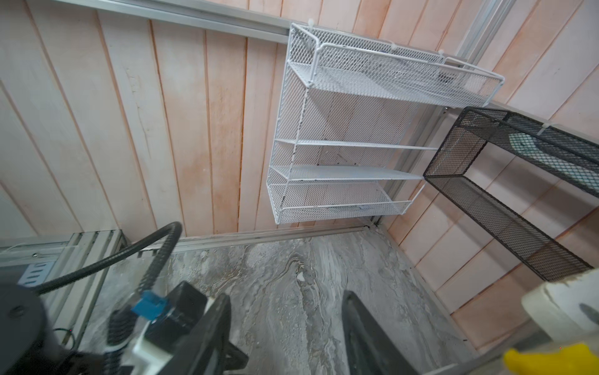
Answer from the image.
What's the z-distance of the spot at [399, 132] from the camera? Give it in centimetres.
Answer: Depth: 53.1 centimetres.
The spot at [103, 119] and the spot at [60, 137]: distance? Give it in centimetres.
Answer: About 7.8 centimetres.
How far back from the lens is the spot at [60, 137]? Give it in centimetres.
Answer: 36.0 centimetres.
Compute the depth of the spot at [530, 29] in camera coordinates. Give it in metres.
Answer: About 0.366 metres from the camera.
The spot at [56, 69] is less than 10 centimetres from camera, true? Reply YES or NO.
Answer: NO
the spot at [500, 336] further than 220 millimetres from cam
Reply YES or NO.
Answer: YES
